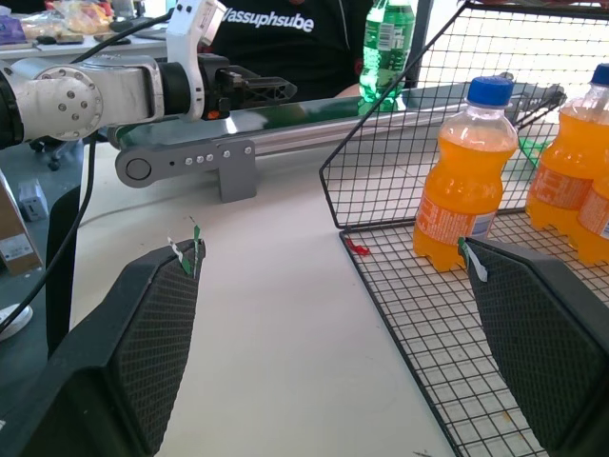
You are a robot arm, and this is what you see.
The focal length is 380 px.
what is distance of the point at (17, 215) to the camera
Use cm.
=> 126.0 centimetres.
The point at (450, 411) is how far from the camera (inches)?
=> 8.7 inches.
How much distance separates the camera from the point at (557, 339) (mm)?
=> 65 millimetres.
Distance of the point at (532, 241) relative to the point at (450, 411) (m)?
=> 0.218 metres.
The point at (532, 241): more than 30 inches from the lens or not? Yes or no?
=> No.
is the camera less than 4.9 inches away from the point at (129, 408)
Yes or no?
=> Yes.
